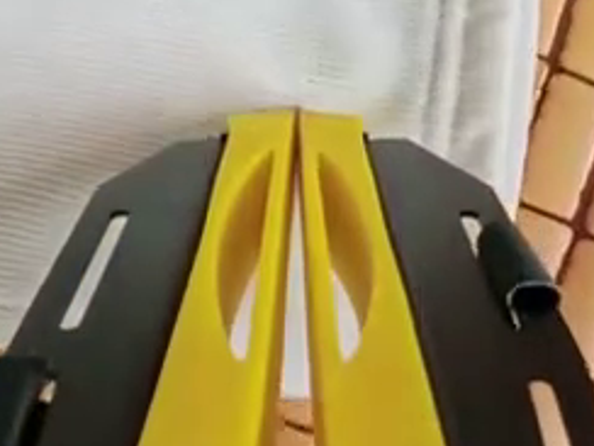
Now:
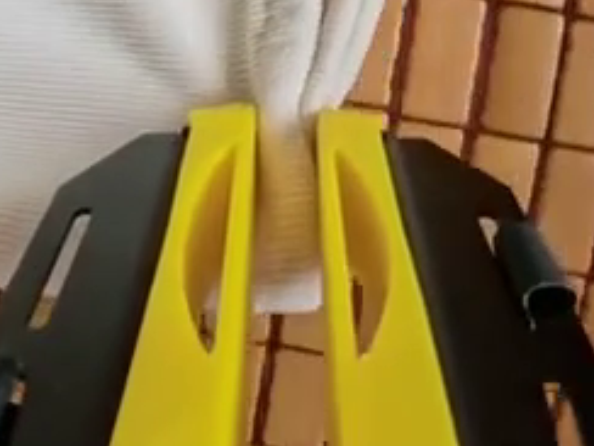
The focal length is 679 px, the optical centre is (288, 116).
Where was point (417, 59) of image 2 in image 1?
out of view
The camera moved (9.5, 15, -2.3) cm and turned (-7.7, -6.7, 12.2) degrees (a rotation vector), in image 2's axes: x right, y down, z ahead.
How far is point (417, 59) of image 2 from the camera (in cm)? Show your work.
In image 1: out of view, so can't triangulate
Depth by eye ≈ 19.5 cm
